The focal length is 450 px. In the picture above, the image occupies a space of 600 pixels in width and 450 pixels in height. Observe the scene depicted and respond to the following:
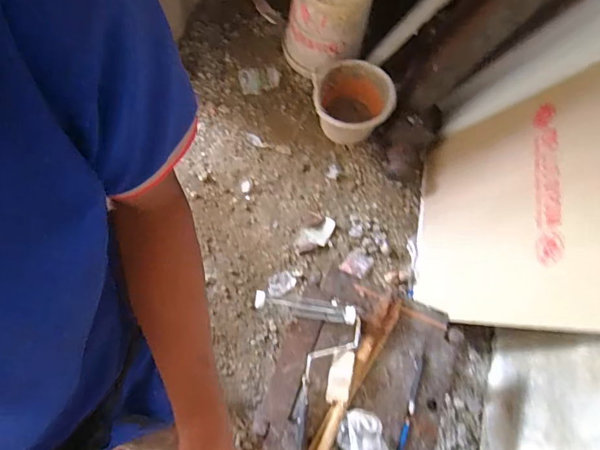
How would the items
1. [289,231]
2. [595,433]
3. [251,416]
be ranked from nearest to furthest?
[595,433]
[251,416]
[289,231]

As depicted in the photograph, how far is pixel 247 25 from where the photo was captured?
1819 mm

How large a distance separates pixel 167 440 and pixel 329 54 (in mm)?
1380

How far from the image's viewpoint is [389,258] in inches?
59.92

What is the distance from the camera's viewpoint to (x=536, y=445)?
3.631 feet

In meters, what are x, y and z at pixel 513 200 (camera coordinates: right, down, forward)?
(0.611, -0.075, 1.336)

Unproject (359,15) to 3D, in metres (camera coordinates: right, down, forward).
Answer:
(0.209, -0.738, 1.542)

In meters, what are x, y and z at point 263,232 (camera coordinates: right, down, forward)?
(-0.124, 0.022, 1.480)

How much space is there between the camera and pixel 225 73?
5.550ft

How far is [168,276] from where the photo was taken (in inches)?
16.07

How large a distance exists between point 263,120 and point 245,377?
91.5 cm

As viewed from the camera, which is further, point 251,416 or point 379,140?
point 379,140

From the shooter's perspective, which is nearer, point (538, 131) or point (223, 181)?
point (538, 131)

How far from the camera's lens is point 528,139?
4.103ft

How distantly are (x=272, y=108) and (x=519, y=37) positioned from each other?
86.9 centimetres

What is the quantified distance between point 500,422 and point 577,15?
113.4 centimetres

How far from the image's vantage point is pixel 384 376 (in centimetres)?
110.2

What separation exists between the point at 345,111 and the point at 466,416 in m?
1.07

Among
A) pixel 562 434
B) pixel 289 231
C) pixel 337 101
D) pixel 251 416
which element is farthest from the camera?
pixel 337 101

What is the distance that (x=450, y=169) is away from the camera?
60.62 inches

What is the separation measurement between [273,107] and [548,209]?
0.98 metres

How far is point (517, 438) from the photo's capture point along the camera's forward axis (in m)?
1.19

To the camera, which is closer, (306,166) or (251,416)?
(251,416)
